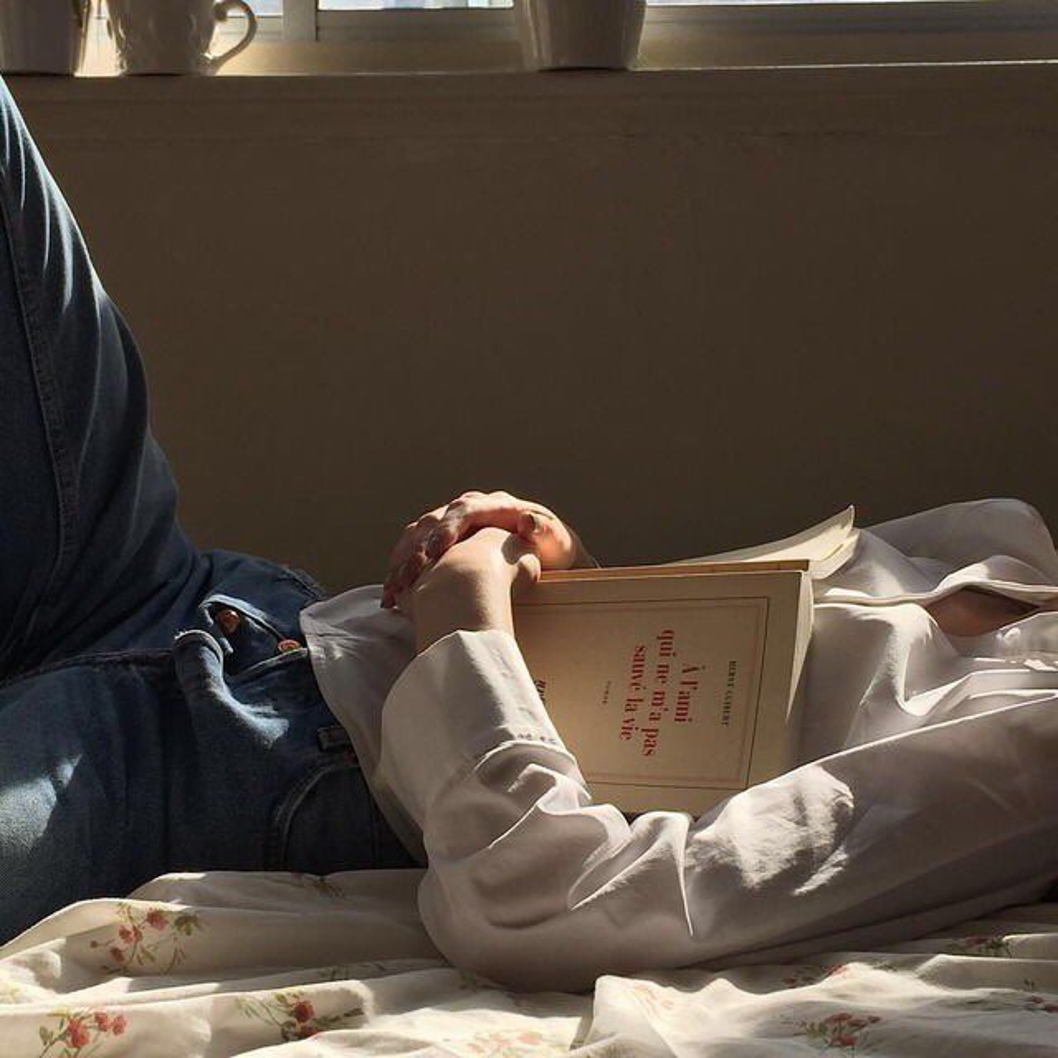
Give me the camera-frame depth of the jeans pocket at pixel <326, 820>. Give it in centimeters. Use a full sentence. From where the picture was taken, the jeans pocket at pixel <326, 820> is about 156.3 centimeters away.
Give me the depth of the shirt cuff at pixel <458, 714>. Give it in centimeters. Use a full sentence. From where the picture was taken, the shirt cuff at pixel <458, 714> is about 146.4 centimeters away.
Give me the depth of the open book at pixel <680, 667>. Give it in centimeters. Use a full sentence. From where the picture was taken, the open book at pixel <680, 667> is about 155.2 centimeters away.
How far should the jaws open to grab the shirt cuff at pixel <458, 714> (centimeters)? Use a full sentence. The shirt cuff at pixel <458, 714> is roughly 11.0 centimeters across.
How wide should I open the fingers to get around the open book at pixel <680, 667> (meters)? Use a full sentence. Measured across, the open book at pixel <680, 667> comes to 0.155 meters.
